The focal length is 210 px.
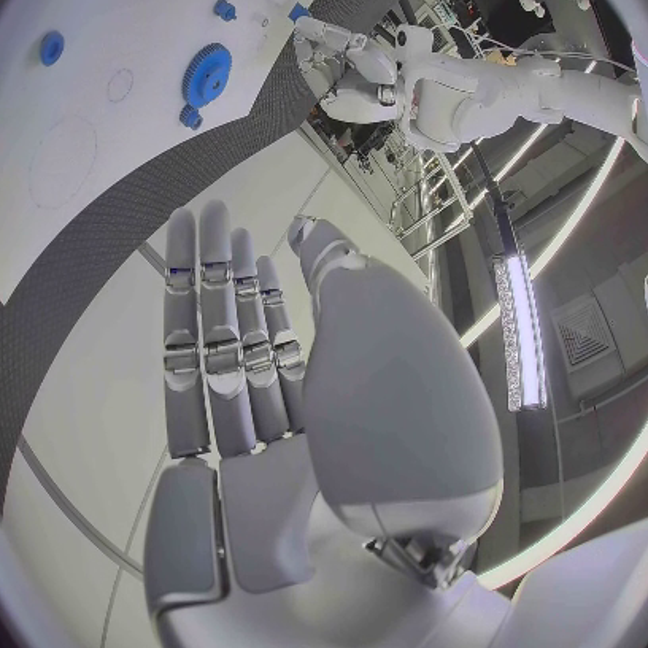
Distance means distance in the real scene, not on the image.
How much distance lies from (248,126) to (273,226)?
2.898 ft

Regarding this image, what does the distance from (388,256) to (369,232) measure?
0.147 metres

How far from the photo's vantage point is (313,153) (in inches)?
41.15

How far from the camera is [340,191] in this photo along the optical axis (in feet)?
3.666

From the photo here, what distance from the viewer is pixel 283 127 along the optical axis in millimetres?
462

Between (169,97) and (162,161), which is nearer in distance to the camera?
(169,97)

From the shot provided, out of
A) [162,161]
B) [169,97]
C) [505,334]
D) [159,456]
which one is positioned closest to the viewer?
[169,97]

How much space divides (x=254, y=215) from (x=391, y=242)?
74.5 cm

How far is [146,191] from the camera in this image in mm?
184

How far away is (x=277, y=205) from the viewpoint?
3.597 feet

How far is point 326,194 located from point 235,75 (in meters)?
1.041

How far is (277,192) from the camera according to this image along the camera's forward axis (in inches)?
41.53

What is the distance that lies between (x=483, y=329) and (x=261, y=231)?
164.5cm

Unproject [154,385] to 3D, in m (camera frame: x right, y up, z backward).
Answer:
(-0.746, -0.229, -0.773)

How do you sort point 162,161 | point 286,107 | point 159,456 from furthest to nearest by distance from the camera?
point 159,456
point 286,107
point 162,161

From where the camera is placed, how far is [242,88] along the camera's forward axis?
20.0cm

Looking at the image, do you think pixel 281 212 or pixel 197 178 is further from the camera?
pixel 281 212

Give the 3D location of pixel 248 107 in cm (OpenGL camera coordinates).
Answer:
(-11.8, 26.1, -24.9)

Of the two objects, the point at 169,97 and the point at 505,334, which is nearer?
the point at 169,97

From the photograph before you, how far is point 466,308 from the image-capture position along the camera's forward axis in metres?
2.059

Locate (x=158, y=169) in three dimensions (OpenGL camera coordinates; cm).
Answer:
(-19.1, 13.7, -17.6)

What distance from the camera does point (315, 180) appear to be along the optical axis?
1.139 metres

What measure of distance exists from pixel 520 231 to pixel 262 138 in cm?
382.7
